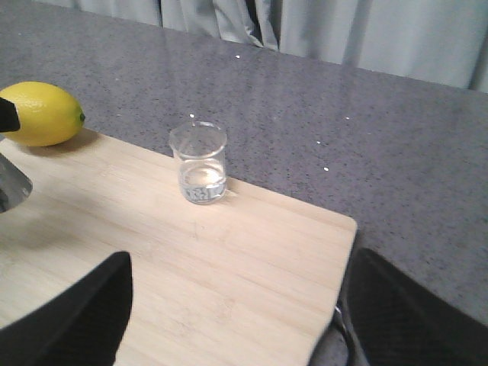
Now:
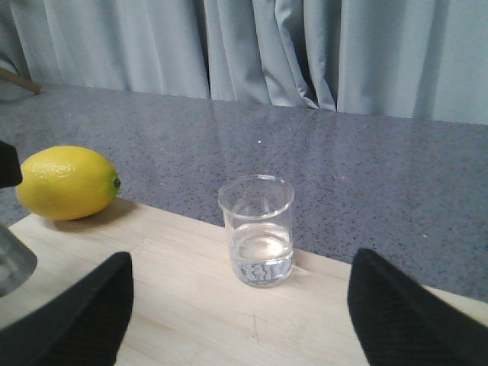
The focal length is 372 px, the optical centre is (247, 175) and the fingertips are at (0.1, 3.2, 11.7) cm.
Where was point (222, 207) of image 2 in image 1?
[171, 146]
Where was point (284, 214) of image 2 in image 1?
[220, 154]
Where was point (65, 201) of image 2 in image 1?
[38, 132]
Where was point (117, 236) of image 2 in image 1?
[85, 162]
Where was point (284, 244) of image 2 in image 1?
[219, 174]
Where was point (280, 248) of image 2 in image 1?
[217, 176]
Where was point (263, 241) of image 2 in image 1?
[203, 171]
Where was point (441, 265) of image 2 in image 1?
[332, 191]
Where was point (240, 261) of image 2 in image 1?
[186, 186]
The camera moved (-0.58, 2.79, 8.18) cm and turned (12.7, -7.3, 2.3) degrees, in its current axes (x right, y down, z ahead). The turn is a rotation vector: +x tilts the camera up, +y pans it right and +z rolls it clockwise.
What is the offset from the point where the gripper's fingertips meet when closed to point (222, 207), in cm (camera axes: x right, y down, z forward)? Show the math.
In image 1: (171, 146)
Lens distortion: small
Corrected for the turn = (171, 146) rotated by (-12.7, 7.3, -2.3) degrees = (220, 231)
Shift in y = 231 − 207 = 24 px
Pixels from centre = 231 − 175 = 56 px
Depth = (focal length × move down − pixels from centre × move ahead) / shift = (372 × 2.79 − 56 × 8.18) / 24 = (1037.88 − 458.08) / 24 = 579.8 / 24 = 24.2 cm
Right of the camera = (x − centre x) × depth / focal length = (222 − 247) × 24.2 / 372 = -1.6 cm
Down from the camera = (y − centre y) × depth / focal length = (207 − 175) × 24.2 / 372 = 2.1 cm
Offset = (right, down, depth) − fingertips = (-1.6, 2.1, 24.2) − (0.1, 3.2, 11.7) = (-1.7, -1.1, 12.5) cm
Between the fingers? no
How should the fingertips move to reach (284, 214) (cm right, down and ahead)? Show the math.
In image 1: (220, 154)
Lens distortion: small
Corrected for the turn = (220, 154) rotated by (-12.7, 7.3, -2.3) degrees = (268, 237)
Shift in y = 237 − 214 = 23 px
Pixels from centre = 237 − 175 = 62 px
Depth = (focal length × move down − pixels from centre × move ahead) / shift = (372 × 2.79 − 62 × 8.18) / 23 = (1037.88 − 507.16) / 23 = 530.72 / 23 = 23.1 cm
Right of the camera = (x − centre x) × depth / focal length = (284 − 247) × 23.1 / 372 = 2.3 cm
Down from the camera = (y − centre y) × depth / focal length = (214 − 175) × 23.1 / 372 = 2.4 cm
Offset = (right, down, depth) − fingertips = (2.3, 2.4, 23.1) − (0.1, 3.2, 11.7) = (2.2, -0.8, 11.4) cm
Between the fingers? no
